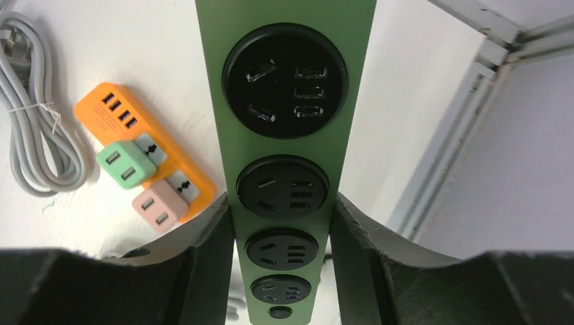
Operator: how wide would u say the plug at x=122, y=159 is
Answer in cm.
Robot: 4.1 centimeters
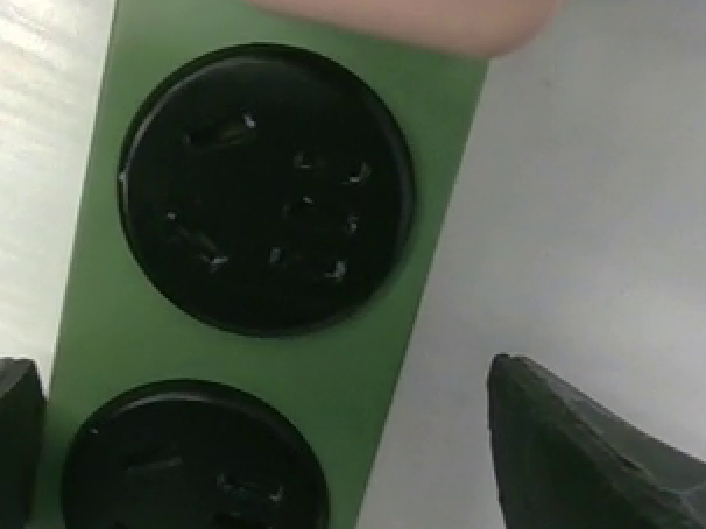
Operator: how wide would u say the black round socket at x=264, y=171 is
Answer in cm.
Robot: 3.5 centimeters
